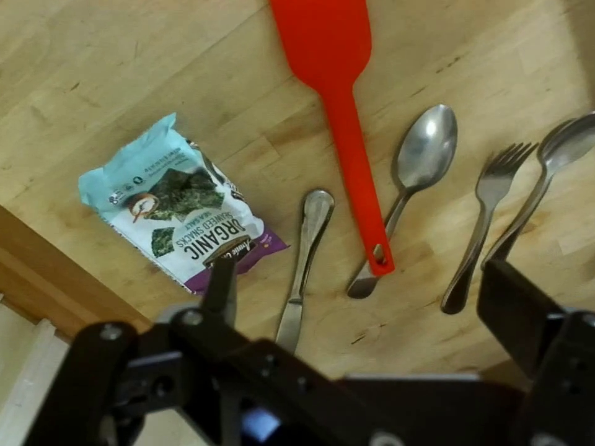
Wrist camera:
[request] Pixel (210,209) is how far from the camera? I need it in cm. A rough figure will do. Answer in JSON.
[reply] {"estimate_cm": 32}
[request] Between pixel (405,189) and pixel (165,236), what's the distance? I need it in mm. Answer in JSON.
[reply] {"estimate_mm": 190}
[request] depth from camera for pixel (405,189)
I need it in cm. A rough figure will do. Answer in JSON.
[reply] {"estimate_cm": 37}
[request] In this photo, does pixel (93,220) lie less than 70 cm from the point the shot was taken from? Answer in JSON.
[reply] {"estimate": true}
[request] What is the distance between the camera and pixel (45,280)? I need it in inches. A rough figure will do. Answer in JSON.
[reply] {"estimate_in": 62}
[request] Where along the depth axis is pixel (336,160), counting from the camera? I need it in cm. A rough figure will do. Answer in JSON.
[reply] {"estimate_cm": 35}
